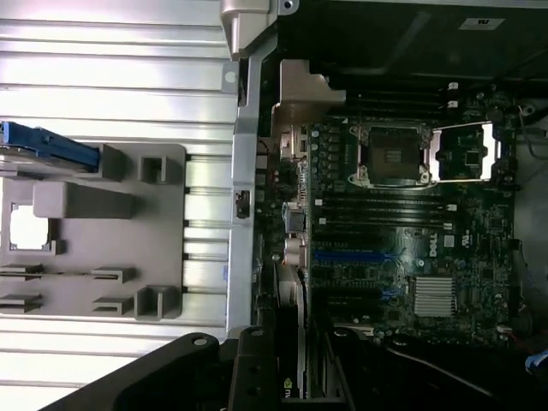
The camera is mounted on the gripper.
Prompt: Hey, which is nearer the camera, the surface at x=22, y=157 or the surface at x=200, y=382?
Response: surface at x=200, y=382

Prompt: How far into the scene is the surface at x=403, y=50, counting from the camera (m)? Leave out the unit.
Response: 0.332

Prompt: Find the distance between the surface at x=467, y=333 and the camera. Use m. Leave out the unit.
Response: 0.381

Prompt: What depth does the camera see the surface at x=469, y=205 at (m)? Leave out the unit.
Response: 0.385

